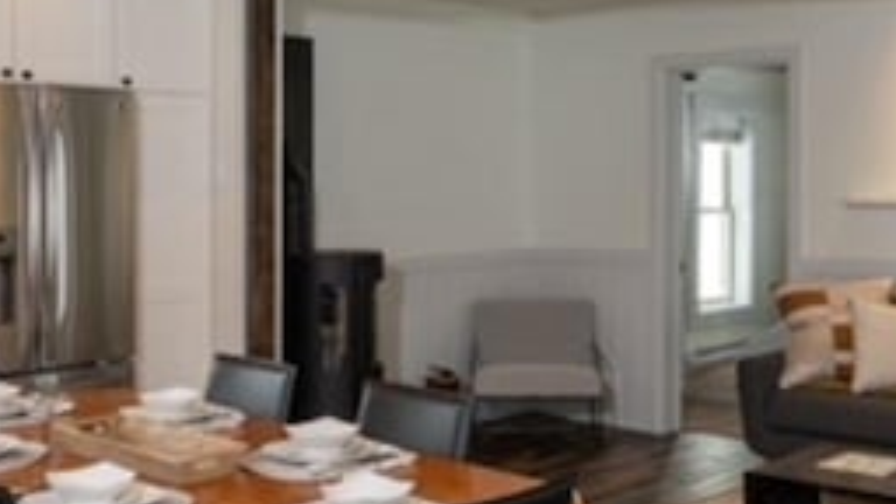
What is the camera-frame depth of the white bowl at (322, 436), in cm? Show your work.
Edges: (286, 439), (358, 435)
True span parallel to the image plane: about 17.2 cm
Apparent span = sqrt((358 - 286)^2 + (439 - 435)^2) = 72 px
Focal length: about 1220 px
Depth = focal length * true span / apparent span = 1220 * 17.2 / 72 = 291.4 cm
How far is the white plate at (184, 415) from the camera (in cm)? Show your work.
Edges: (123, 409), (245, 418)
True span parallel to the image plane: about 32.6 cm
Apparent span = sqrt((245 - 123)^2 + (418 - 409)^2) = 122 px
Depth = focal length * true span / apparent span = 1220 * 32.6 / 122 = 326.0 cm
